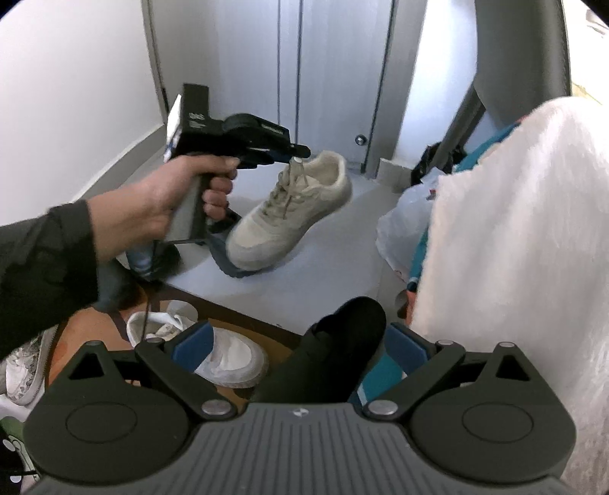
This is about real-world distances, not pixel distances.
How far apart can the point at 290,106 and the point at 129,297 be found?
0.61 metres

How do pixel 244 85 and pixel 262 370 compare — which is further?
pixel 244 85

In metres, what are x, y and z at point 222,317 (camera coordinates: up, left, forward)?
(-0.108, 0.156, 0.511)

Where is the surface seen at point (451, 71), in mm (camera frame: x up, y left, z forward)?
(419, -326, 470)

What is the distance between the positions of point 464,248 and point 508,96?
1.244 ft

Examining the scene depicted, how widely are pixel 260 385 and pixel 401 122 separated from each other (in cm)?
65.2

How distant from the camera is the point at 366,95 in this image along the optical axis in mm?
596

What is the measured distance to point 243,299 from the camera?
538 millimetres

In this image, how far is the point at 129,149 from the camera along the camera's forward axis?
0.72 m

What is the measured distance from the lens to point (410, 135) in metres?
0.64

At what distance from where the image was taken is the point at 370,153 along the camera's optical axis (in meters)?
0.72

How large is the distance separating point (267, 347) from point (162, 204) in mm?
311

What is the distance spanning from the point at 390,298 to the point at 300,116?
1.710 feet

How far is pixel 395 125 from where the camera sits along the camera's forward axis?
0.63 m

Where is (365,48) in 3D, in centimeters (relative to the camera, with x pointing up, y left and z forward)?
(47.3, -13.5, 50.0)

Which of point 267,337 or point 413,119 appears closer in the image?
point 267,337

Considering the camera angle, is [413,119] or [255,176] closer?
[413,119]

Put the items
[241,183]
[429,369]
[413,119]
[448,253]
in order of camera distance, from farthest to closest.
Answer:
1. [241,183]
2. [413,119]
3. [448,253]
4. [429,369]

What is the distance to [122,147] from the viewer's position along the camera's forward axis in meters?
0.70

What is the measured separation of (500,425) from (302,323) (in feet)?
1.59

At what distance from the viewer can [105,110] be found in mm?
578

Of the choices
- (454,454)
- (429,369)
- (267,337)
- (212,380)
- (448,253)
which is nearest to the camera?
(454,454)

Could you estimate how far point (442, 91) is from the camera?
51.8cm
